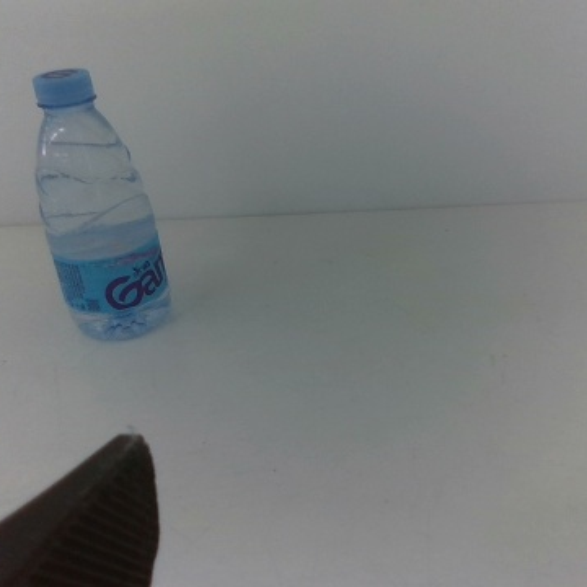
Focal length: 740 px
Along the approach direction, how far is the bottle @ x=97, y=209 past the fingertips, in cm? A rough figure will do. Approximately 33cm.
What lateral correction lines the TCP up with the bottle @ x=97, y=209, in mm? Maybe 154mm to the left.
